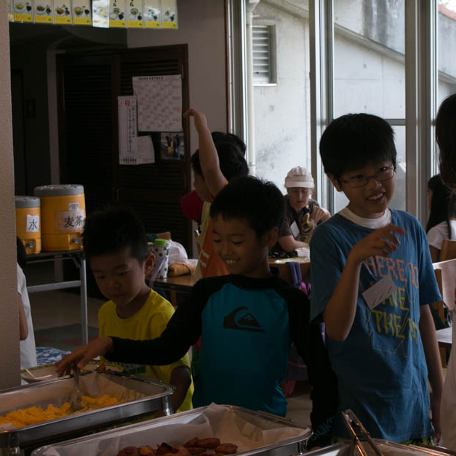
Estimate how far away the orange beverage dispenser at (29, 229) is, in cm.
413.7
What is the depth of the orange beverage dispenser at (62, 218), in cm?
432.4
